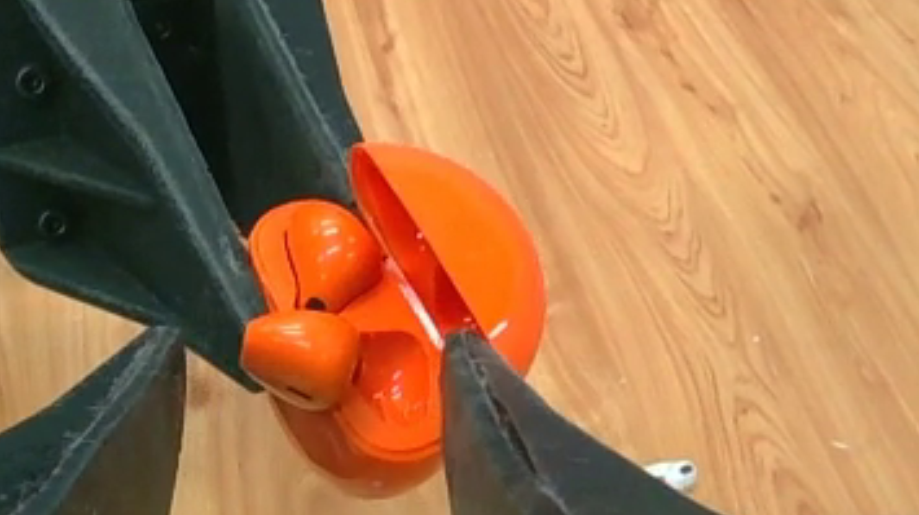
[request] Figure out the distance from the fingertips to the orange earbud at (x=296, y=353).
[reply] 0.003 metres
